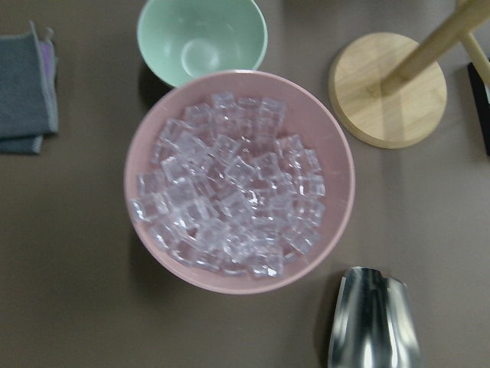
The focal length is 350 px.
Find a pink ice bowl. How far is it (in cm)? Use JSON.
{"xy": [236, 179], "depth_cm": 35.8}
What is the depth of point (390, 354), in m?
0.362
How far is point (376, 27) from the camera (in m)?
0.473
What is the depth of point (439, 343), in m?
0.398
